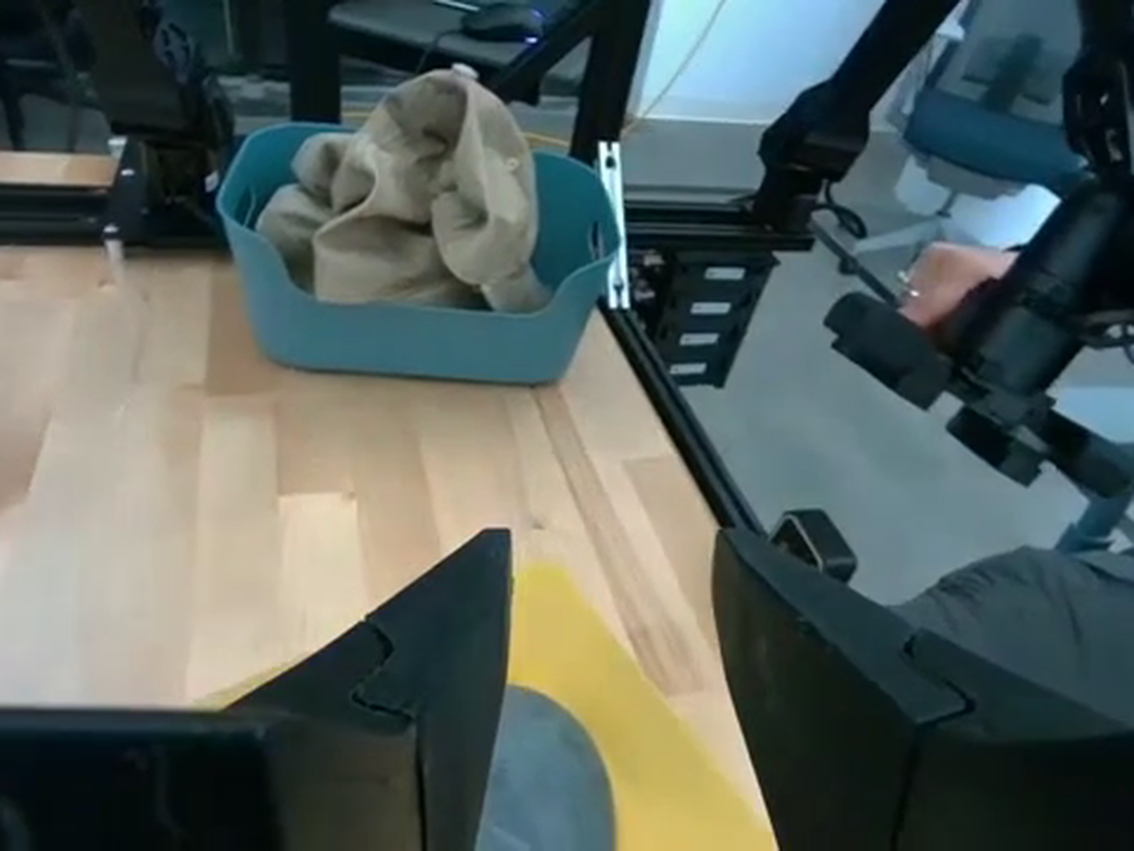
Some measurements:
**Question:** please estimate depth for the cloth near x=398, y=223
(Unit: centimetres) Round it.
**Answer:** 51 cm

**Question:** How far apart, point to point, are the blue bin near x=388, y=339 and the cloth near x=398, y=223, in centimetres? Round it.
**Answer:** 8 cm

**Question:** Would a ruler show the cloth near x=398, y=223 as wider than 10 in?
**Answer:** Nope

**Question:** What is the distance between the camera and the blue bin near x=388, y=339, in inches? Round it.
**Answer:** 21 in

